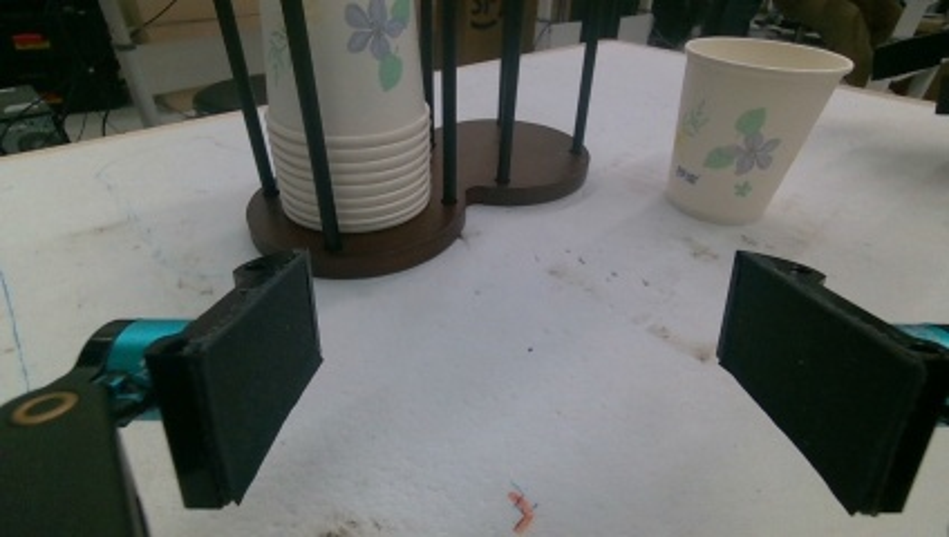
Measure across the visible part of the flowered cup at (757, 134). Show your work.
Real span ≈ 9.6 cm
Endpoints: (746, 222), (770, 42)
Span in pixels = √((770 − 746)² + (222 − 42)²) = 182 px
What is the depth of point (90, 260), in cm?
21.4
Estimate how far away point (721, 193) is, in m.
0.250
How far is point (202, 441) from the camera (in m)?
0.065
